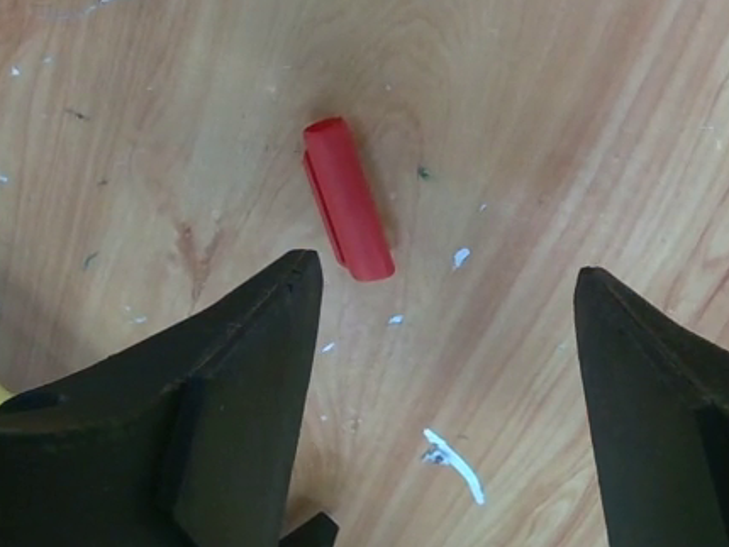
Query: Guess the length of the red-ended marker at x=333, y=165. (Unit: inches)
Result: 1.7 in, roughly.
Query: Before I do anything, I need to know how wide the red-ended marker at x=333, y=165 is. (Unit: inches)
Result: About 0.5 in, judging by the image.
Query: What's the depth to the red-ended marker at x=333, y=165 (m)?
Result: About 0.177 m.
